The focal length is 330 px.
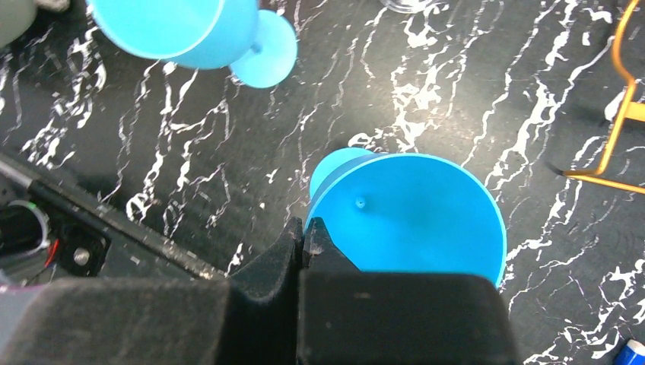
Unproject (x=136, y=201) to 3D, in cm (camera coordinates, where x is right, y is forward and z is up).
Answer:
(-22.0, 38.6, -1.9)

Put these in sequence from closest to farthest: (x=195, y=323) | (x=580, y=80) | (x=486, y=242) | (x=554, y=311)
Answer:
(x=195, y=323) < (x=486, y=242) < (x=580, y=80) < (x=554, y=311)

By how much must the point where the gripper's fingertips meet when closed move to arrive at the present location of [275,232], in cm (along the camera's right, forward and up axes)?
(-4.4, 21.3, -3.3)

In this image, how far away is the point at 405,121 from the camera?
0.32 metres

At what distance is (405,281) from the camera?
0.03 metres

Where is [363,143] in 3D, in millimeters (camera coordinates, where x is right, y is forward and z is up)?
(41, 330, 42)

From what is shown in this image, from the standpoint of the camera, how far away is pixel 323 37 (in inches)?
12.60

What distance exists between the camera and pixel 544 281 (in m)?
0.32

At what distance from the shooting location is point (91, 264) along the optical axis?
0.41 meters

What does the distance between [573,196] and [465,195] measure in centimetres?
23.6

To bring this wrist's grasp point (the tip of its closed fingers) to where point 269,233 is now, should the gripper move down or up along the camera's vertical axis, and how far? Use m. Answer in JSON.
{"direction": "down", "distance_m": 0.034}

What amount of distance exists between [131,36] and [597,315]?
45.4 cm

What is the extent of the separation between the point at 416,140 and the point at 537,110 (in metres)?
0.11

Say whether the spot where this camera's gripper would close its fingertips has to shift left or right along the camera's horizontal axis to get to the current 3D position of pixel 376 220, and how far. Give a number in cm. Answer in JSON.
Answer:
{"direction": "right", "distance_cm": 4.0}

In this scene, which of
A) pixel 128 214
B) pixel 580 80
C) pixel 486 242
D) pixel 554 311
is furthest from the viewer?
pixel 128 214

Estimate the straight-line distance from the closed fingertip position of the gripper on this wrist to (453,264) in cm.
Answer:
7.4

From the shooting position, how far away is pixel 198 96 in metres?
0.35

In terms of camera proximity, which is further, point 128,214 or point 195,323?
point 128,214

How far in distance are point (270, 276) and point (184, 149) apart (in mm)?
322

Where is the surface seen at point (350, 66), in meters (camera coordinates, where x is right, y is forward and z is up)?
(0.027, 0.320, 0.116)

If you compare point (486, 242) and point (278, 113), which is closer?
point (486, 242)

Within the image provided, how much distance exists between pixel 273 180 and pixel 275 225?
0.162 feet

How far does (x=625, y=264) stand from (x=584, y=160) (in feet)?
0.35

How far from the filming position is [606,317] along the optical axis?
318mm

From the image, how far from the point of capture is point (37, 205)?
1.314 feet

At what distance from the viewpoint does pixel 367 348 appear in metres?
0.03

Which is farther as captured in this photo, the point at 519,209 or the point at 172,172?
the point at 172,172
